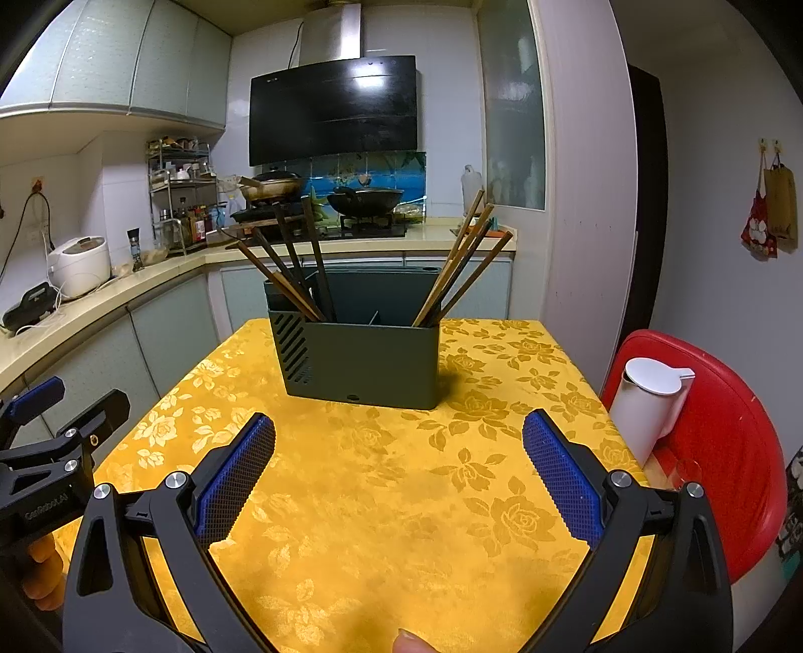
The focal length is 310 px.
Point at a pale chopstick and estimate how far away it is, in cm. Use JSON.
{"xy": [506, 239], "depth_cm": 26.5}
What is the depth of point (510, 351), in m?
0.508
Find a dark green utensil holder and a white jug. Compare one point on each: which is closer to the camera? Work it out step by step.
Dark green utensil holder: pixel (372, 359), depth ≈ 35.8 cm
White jug: pixel (653, 391), depth ≈ 39.7 cm
Depths: 35.8 < 39.7
Closer to the camera: dark green utensil holder
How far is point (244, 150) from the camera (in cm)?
134.3
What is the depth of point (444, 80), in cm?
118.5
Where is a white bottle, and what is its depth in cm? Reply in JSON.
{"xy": [472, 180], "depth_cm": 131.9}
